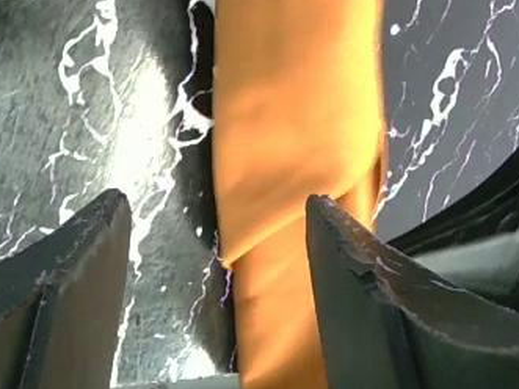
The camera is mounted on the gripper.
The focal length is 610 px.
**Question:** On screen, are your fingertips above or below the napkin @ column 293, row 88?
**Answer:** The fingertips appear below the napkin @ column 293, row 88 in the picture.

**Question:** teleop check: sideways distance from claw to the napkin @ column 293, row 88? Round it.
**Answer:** It comes to 1in right.

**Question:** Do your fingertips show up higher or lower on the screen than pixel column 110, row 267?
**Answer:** In the photo, the fingertips appear higher than pixel column 110, row 267.

